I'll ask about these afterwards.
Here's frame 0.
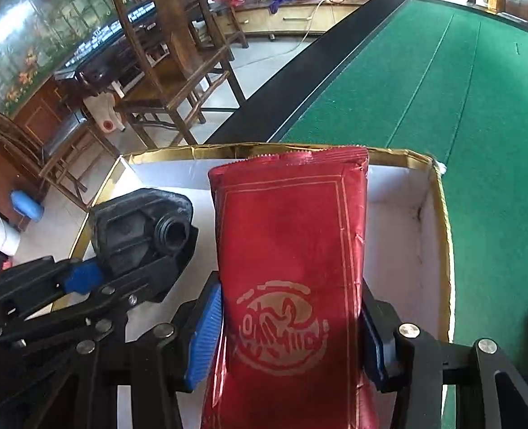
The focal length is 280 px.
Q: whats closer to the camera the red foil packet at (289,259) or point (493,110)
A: red foil packet at (289,259)
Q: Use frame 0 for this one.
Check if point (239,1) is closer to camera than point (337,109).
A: No.
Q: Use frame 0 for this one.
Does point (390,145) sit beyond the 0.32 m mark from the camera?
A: No.
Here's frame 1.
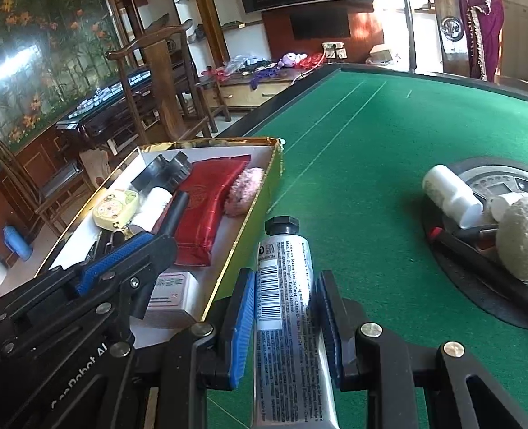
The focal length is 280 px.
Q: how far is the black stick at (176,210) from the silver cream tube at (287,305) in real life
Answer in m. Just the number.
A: 0.096
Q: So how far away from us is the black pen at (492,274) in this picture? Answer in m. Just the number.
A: 0.158
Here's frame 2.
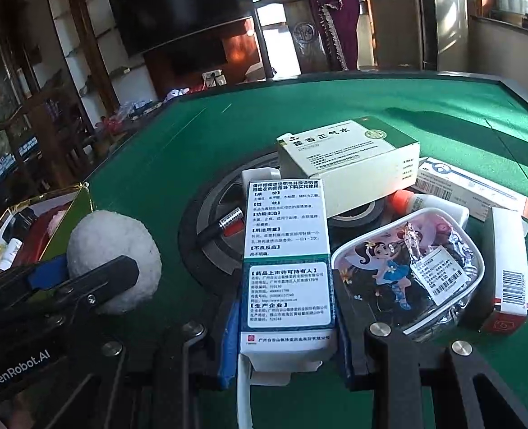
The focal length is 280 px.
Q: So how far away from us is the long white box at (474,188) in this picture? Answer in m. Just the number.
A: 0.187
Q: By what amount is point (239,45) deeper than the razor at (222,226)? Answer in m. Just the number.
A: 1.697
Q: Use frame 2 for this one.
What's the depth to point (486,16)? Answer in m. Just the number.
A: 0.967
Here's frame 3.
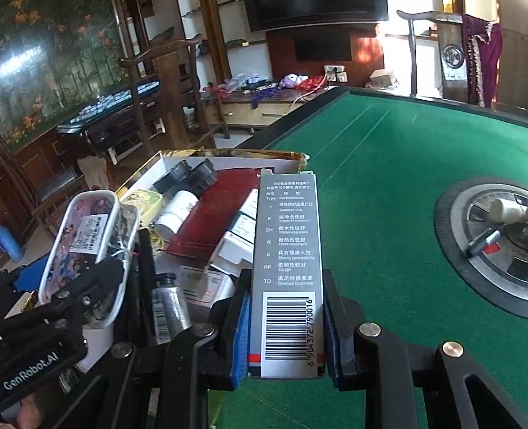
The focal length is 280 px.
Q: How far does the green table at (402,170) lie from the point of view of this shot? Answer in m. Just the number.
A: 0.348
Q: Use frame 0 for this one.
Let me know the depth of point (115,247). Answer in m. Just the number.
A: 0.144
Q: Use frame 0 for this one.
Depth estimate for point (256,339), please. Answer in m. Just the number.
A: 0.094
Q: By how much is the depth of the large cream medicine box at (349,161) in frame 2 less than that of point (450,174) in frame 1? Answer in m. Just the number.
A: 0.030
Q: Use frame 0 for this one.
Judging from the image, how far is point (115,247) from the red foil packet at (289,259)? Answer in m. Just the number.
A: 0.105
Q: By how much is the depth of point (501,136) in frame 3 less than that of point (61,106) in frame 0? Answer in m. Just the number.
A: 1.504
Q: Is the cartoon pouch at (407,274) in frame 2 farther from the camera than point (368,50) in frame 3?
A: No.
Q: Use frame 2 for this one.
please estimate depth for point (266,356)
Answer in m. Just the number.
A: 0.088
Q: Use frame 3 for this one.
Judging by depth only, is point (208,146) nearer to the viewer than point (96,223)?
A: No.
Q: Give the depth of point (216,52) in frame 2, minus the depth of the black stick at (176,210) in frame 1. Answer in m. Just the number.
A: 1.846
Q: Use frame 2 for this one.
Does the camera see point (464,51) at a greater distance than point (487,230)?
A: Yes.
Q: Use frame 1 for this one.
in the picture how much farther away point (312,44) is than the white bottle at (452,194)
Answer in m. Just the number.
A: 1.854
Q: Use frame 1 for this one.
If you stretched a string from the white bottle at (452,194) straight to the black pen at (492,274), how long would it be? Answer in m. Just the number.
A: 0.078
